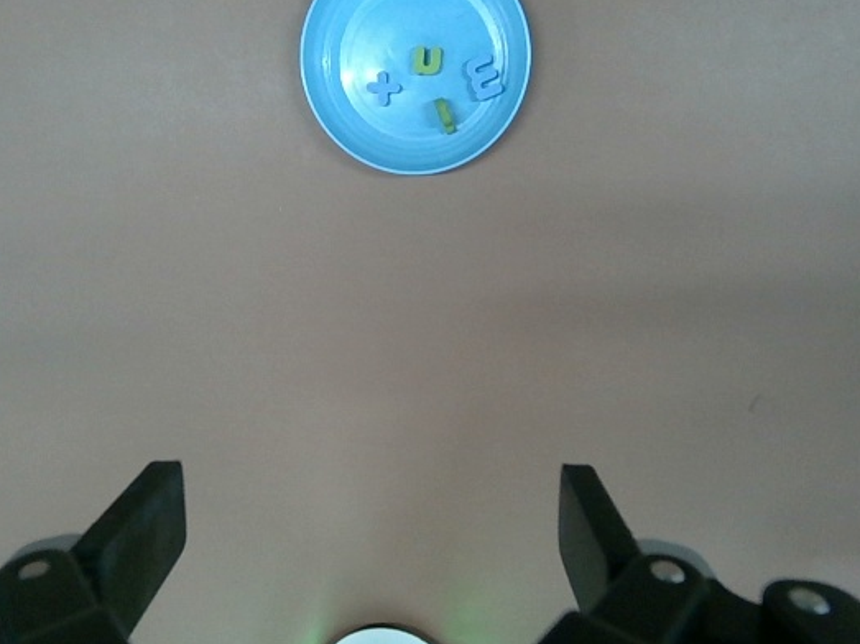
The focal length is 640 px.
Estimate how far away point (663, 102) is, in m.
0.570
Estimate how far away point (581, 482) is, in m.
0.138
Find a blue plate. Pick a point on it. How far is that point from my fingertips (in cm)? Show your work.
Where the fingertips would meet: at (371, 500), depth ≈ 16.4 cm
Blue plate: at (374, 4), depth ≈ 55.8 cm
Forward = object depth - fingertip depth = 55.8 - 16.4 = 39.4 cm
Right of the fingertips ≈ -2.2 cm
Down from the fingertips ≈ -28.7 cm
Straight-line distance = √(forward² + right² + down²) = √(39.4² + (-2.2)² + (-28.7)²) = 48.8 cm
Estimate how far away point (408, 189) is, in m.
0.595
